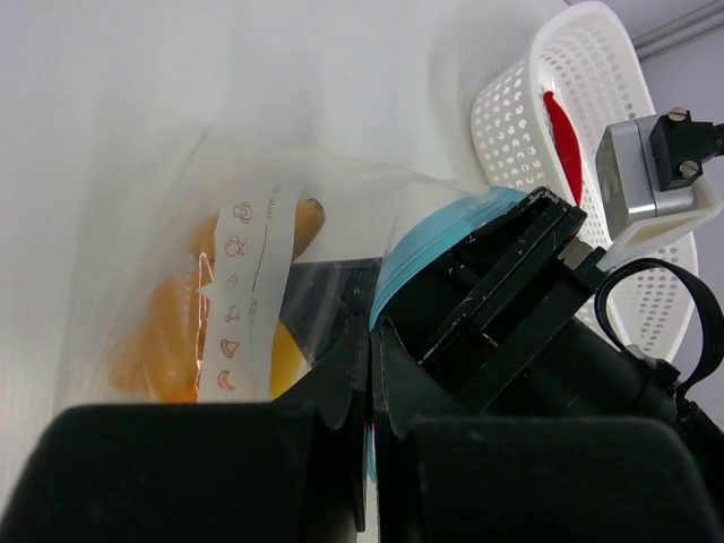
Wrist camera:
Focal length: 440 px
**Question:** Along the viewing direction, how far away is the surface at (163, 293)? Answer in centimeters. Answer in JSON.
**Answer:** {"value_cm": 24.3}

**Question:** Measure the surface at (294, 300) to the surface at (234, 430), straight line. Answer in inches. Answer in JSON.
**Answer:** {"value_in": 5.9}

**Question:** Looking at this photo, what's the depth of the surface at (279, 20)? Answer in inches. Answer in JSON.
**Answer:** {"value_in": 12.1}

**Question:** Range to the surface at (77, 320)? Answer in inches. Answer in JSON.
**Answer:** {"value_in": 8.7}

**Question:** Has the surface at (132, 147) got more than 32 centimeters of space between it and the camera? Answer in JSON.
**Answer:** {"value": false}

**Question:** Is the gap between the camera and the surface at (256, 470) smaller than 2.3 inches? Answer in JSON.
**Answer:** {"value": true}

